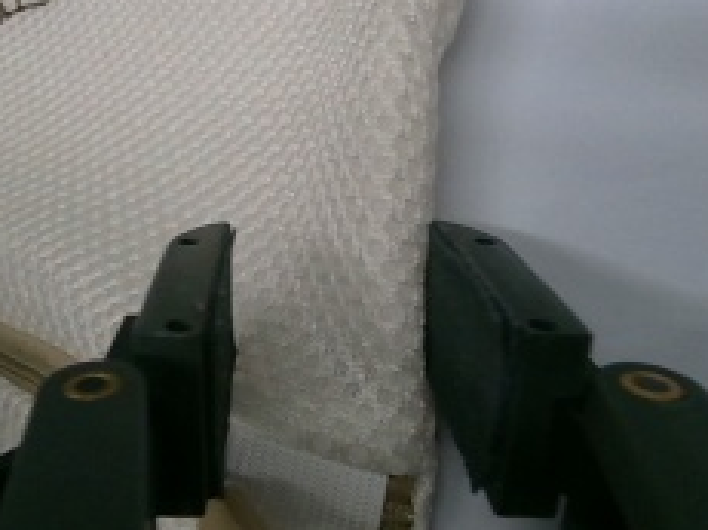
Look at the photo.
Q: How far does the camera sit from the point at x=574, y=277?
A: I'd say 11.8 centimetres.
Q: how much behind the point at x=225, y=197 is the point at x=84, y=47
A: The gap is 5.0 centimetres.
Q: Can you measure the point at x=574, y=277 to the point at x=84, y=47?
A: They're about 14.9 centimetres apart.
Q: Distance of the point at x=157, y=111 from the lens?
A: It's about 16.3 centimetres away.
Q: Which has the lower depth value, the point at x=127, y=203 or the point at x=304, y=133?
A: It's the point at x=304, y=133.
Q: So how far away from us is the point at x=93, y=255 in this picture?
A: It's roughly 16.3 centimetres from the lens.
